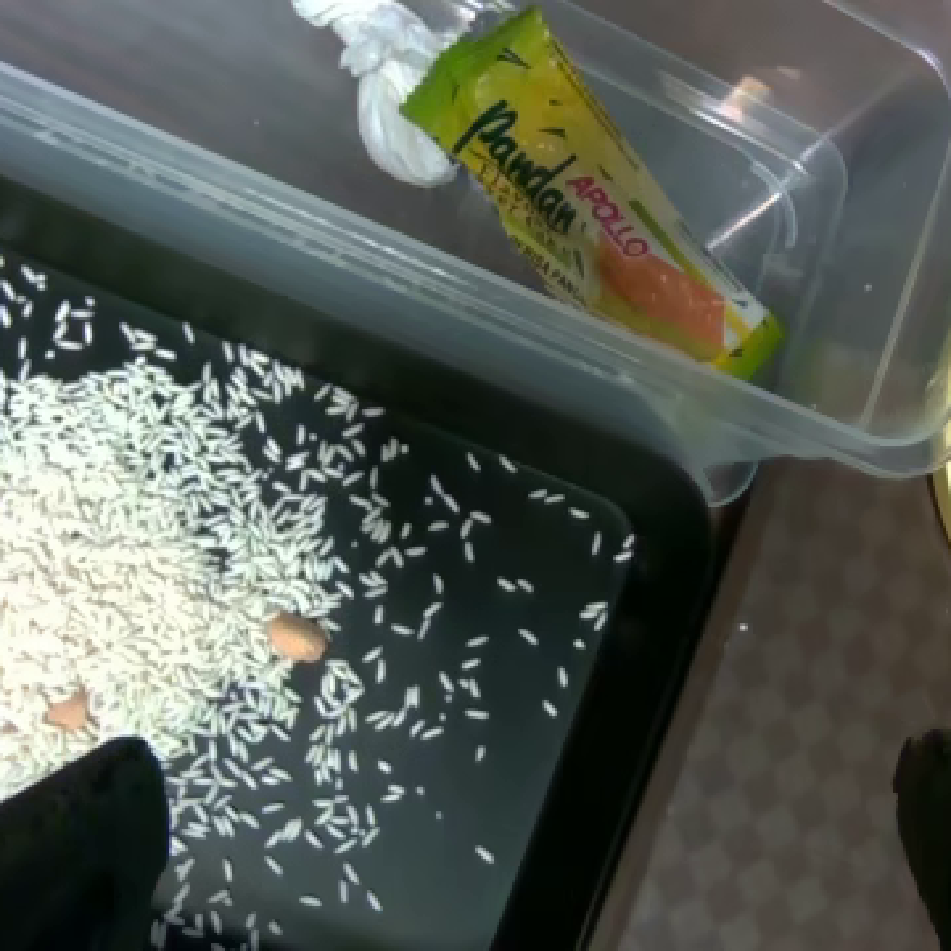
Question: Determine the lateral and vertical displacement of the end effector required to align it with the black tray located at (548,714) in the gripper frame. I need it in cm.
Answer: right 0.8, down 11.1

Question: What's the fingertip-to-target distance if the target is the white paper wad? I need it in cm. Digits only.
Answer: 22.5

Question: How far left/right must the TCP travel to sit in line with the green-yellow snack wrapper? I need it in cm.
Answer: right 1.8

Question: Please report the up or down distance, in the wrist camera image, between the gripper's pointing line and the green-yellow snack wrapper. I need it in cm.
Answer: up 2.9

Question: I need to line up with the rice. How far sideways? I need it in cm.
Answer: left 8.9

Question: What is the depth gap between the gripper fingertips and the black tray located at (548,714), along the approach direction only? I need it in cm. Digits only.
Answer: 13.5

